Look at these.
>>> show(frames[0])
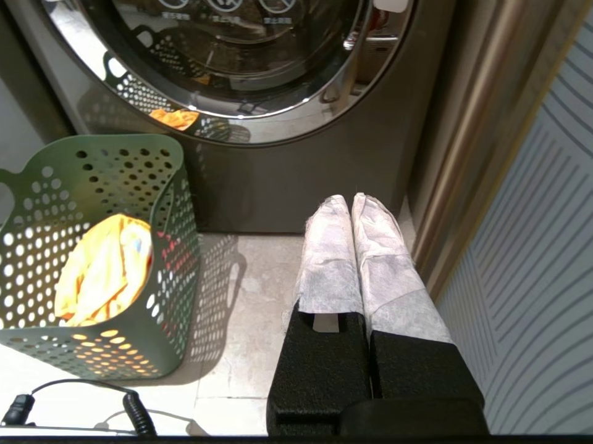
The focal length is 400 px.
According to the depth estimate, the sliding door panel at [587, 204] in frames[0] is 229 millimetres from the camera.
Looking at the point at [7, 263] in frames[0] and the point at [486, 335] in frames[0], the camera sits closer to the point at [486, 335] in frames[0].
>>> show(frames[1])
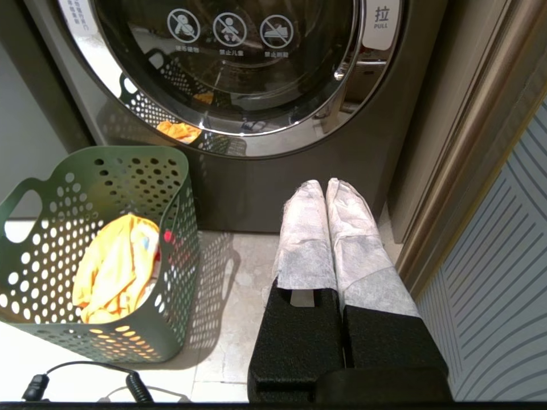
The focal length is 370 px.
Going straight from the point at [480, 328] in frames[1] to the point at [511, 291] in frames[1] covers 65 millimetres.
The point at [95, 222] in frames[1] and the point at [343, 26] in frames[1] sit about 649 millimetres from each other.
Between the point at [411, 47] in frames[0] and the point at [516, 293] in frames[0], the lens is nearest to the point at [516, 293] in frames[0].
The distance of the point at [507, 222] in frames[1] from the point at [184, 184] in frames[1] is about 537 millimetres.
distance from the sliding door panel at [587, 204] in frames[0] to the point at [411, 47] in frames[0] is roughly 440 millimetres
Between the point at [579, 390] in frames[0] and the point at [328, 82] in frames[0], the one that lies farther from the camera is the point at [328, 82] in frames[0].
